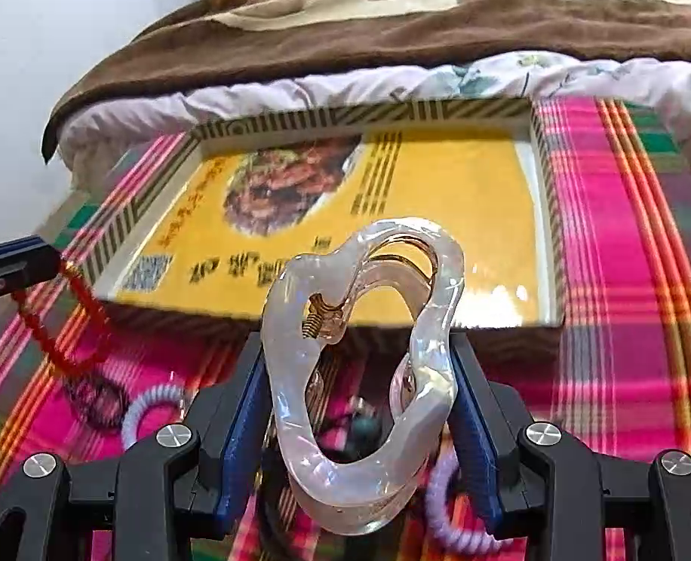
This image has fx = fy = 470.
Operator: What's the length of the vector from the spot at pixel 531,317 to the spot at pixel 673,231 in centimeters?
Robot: 12.7 cm.
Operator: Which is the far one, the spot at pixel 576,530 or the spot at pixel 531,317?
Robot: The spot at pixel 531,317.
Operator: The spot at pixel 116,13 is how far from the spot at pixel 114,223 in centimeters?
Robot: 171.0 cm.
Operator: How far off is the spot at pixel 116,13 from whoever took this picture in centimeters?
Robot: 149.0 cm.
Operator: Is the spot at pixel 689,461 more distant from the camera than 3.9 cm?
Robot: Yes.
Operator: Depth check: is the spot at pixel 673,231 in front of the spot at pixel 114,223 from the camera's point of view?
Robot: Yes.
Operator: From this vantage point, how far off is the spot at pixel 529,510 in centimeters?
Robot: 6.9 cm.
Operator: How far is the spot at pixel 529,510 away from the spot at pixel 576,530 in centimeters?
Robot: 1.2 cm.
